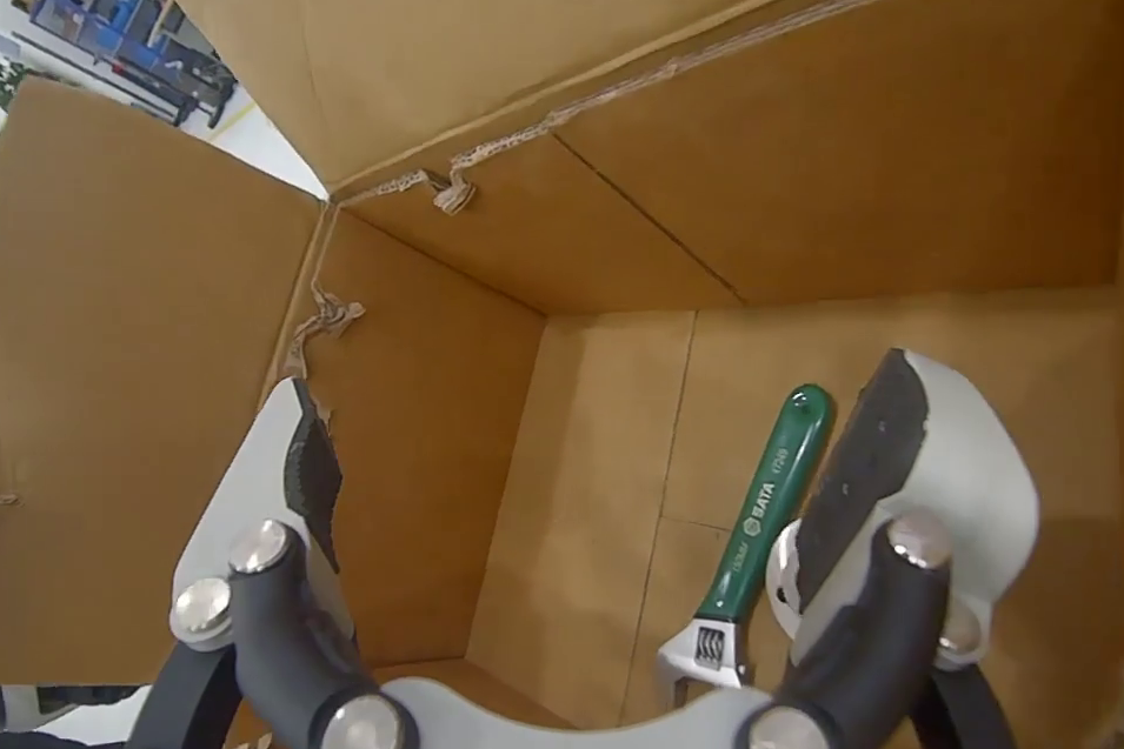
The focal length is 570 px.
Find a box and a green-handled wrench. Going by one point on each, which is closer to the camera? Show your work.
Box: at (776, 77), depth ≈ 13.6 cm
Green-handled wrench: at (707, 650), depth ≈ 23.8 cm
Comparison: 13.6 < 23.8
Closer: box
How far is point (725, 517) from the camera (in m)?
0.26
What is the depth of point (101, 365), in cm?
21.7
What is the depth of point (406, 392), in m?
0.31
